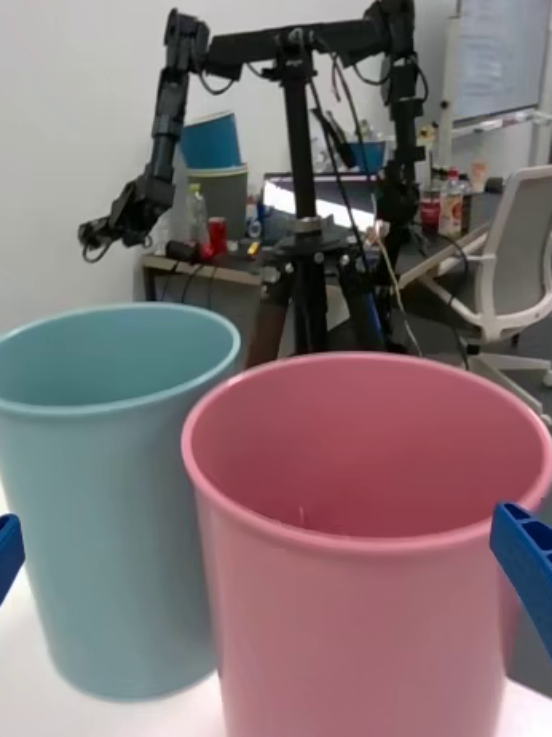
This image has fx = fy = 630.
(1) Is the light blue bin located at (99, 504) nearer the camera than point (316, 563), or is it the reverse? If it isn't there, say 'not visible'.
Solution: Point (316, 563).
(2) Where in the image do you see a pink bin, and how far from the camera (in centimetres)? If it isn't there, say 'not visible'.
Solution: (358, 630), 23.6 cm
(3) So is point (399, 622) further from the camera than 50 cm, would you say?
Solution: no
